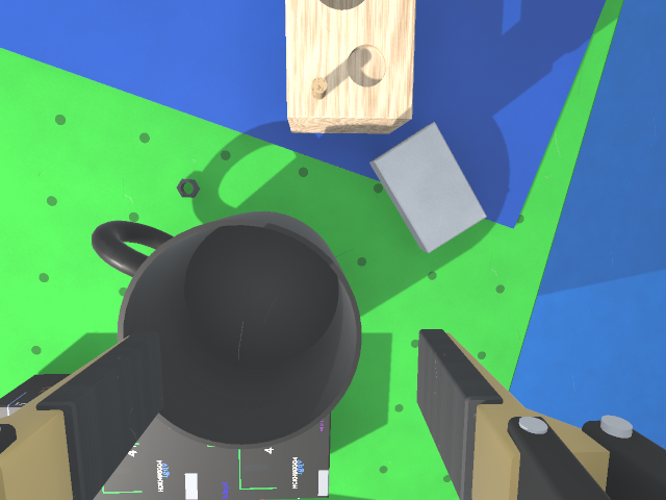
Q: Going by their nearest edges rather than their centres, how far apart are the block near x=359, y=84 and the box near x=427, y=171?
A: 7 mm
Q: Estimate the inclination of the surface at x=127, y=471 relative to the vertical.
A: 90 deg
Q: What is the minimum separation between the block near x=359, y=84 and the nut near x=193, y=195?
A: 58 mm
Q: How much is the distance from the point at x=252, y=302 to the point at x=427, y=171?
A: 118 mm
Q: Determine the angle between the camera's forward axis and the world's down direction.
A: 10 deg
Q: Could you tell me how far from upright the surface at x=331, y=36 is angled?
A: 90 deg
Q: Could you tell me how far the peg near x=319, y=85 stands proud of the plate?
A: 12 mm
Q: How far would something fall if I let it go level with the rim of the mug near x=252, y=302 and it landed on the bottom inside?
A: 69 mm
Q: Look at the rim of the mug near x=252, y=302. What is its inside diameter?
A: 88 mm
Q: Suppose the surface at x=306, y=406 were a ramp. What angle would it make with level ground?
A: 89 deg
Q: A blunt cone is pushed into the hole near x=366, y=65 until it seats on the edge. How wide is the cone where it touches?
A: 17 mm
